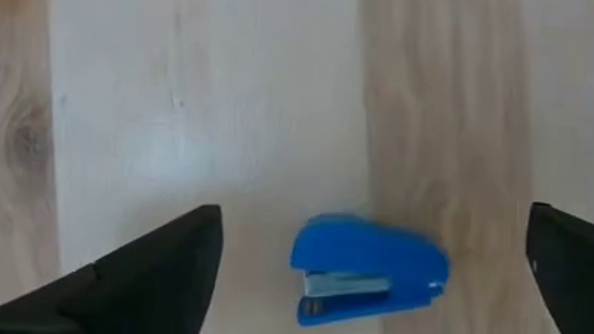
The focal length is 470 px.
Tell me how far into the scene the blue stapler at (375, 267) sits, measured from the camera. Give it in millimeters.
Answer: 114 mm
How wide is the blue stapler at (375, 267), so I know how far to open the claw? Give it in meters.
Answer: 0.024 m
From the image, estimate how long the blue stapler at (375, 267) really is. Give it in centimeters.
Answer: 3.5 cm
